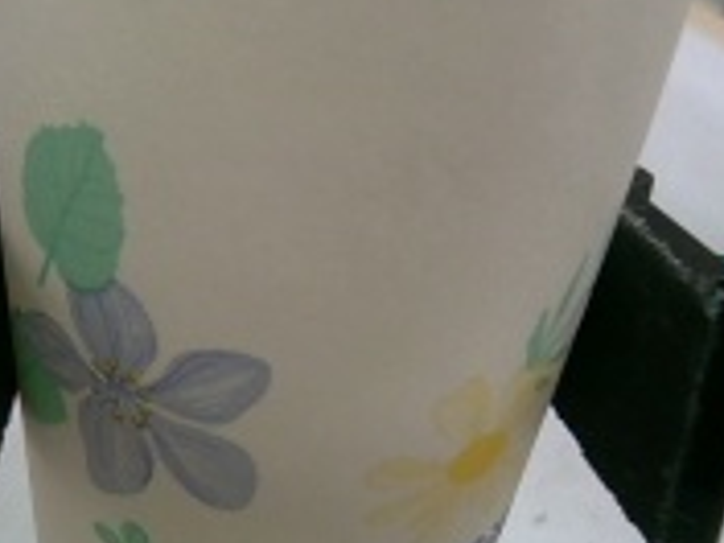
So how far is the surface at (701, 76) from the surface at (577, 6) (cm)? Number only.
42.0

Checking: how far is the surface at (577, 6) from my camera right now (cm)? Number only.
6.3

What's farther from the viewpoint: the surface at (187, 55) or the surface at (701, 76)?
surface at (701, 76)

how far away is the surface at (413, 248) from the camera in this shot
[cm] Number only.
6.9

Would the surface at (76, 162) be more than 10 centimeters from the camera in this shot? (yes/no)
No.

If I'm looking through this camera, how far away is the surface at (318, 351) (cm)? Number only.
7.2

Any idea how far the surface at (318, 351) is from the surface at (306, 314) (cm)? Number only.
0.4

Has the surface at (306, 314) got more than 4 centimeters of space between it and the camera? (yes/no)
Yes.

